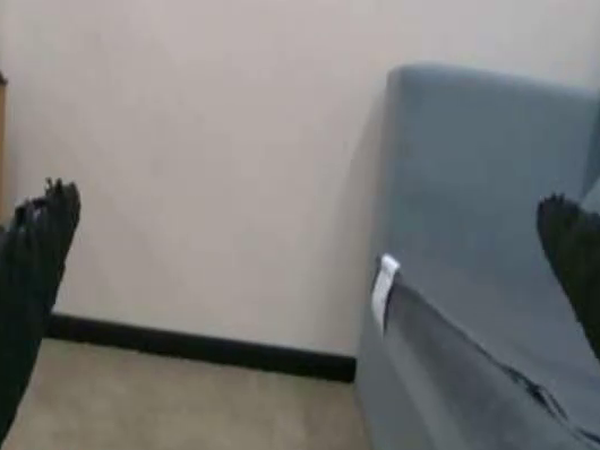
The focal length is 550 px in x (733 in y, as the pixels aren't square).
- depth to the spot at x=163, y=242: 1.27 metres
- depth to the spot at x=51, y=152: 1.22 metres
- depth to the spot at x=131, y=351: 1.27 metres
